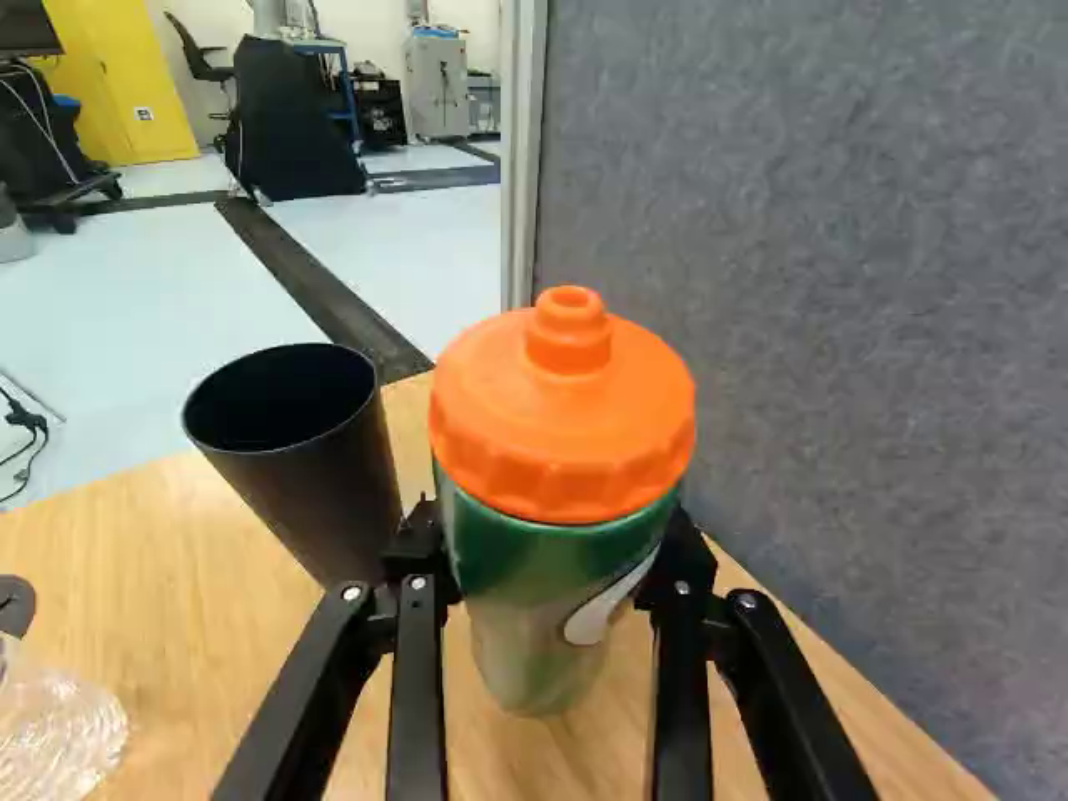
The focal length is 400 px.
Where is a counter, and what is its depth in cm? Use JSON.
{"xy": [184, 603], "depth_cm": 28.1}
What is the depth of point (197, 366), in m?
1.596
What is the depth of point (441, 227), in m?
2.946
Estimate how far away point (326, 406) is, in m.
0.260
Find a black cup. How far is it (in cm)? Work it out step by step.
Pixel: (309, 474)
Edges: (255, 512), (380, 400)
Apparent span = sqrt((380 - 255)^2 + (512 - 400)^2) = 168 px
Physical span: about 8.7 cm
Distance from the camera = focal length * physical span / apparent span = 400 * 8.7 / 168 = 20.7 cm
